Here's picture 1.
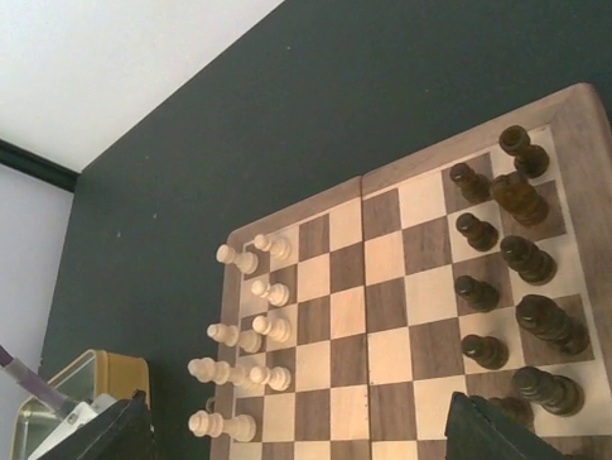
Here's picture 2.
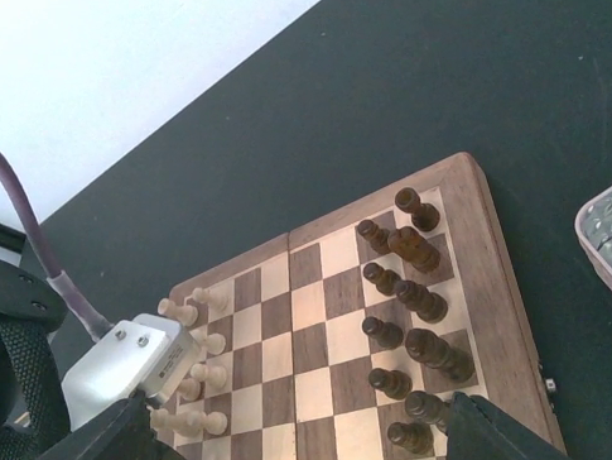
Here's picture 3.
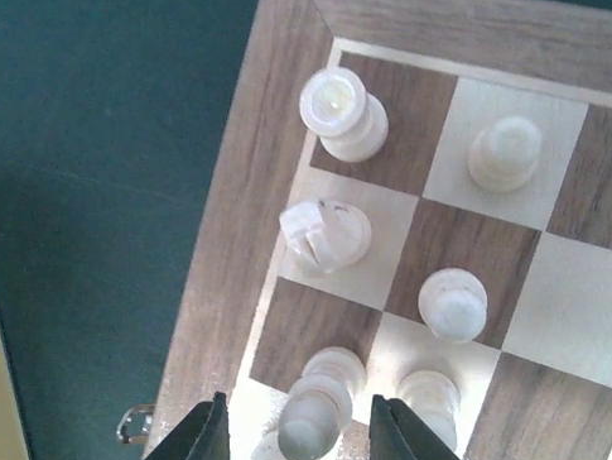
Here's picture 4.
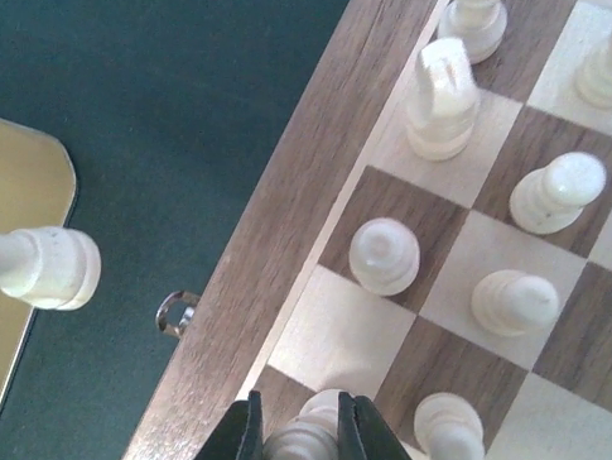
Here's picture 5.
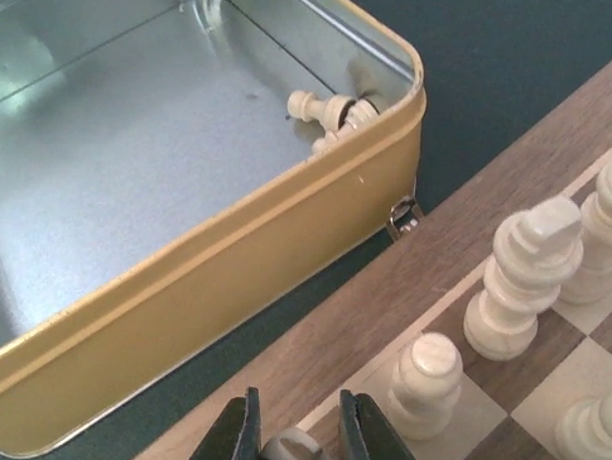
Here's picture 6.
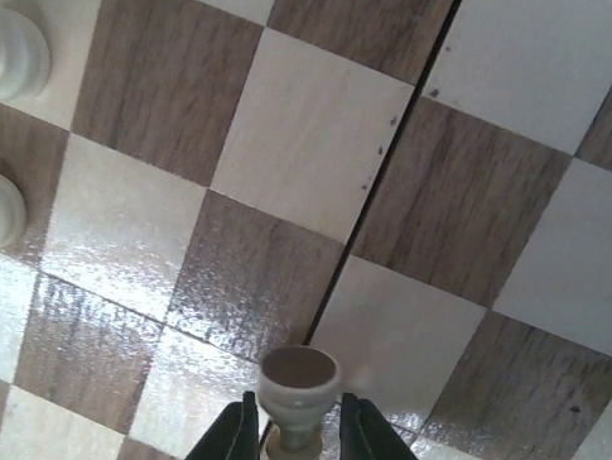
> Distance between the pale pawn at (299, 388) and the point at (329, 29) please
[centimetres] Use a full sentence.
The pale pawn at (299, 388) and the point at (329, 29) sit about 6.3 cm from each other.
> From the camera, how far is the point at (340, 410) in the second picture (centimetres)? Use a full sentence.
The distance between the camera and the point at (340, 410) in the second picture comes out to 29.0 cm.
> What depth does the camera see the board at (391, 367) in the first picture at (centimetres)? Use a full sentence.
The board at (391, 367) in the first picture is at a depth of 27.8 cm.
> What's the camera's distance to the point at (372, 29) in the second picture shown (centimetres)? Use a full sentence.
The image puts the point at (372, 29) in the second picture shown at a depth of 46.5 cm.
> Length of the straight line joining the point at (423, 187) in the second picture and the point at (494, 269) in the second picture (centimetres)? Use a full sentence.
Measured point to point, the point at (423, 187) in the second picture and the point at (494, 269) in the second picture are 7.6 cm apart.
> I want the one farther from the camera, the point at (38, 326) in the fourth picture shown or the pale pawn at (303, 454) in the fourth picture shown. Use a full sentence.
In terms of distance to the camera, between the point at (38, 326) in the fourth picture shown and the pale pawn at (303, 454) in the fourth picture shown the larger belongs to the point at (38, 326) in the fourth picture shown.
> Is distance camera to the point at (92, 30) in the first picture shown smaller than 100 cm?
yes
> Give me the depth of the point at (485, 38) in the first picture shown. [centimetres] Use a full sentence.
The point at (485, 38) in the first picture shown is at a depth of 35.0 cm.
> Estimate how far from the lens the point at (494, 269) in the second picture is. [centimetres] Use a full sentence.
The point at (494, 269) in the second picture is at a depth of 26.9 cm.
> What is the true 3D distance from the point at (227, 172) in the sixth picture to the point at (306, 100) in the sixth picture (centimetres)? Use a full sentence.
In the real scene, the point at (227, 172) in the sixth picture and the point at (306, 100) in the sixth picture are separated by 1.9 cm, point to point.
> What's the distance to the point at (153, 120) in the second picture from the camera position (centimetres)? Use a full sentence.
The point at (153, 120) in the second picture sits 70.9 cm from the camera.
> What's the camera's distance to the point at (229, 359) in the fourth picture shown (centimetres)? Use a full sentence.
Relative to the camera, the point at (229, 359) in the fourth picture shown sits at a depth of 13.6 cm.
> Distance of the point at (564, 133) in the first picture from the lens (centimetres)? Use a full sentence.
The estimated depth of the point at (564, 133) in the first picture from the camera is 26.1 cm.
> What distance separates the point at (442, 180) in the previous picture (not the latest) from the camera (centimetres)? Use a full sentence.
The depth at the point at (442, 180) in the previous picture (not the latest) is 19.3 cm.
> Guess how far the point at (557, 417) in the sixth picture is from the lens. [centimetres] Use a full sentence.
Seen from the camera, the point at (557, 417) in the sixth picture lies at a depth of 9.8 cm.
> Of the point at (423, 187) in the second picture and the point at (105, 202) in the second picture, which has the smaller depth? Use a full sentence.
Of the point at (423, 187) in the second picture and the point at (105, 202) in the second picture, nearest the camera position is the point at (423, 187) in the second picture.
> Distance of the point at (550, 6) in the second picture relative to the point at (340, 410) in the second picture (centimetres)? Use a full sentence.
The distance separating the point at (340, 410) in the second picture and the point at (550, 6) in the second picture is roughly 30.4 cm.
